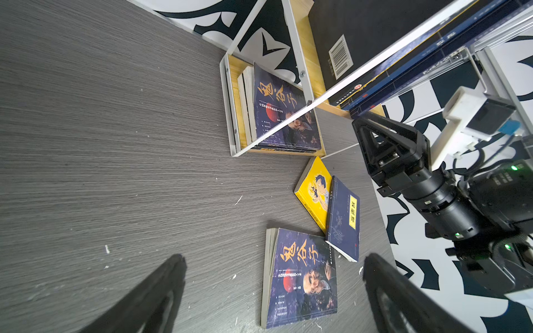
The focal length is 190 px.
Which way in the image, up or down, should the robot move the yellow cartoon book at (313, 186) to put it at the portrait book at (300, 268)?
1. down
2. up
1
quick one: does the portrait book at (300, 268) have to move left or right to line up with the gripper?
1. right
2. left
2
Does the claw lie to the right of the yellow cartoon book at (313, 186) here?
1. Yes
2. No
2
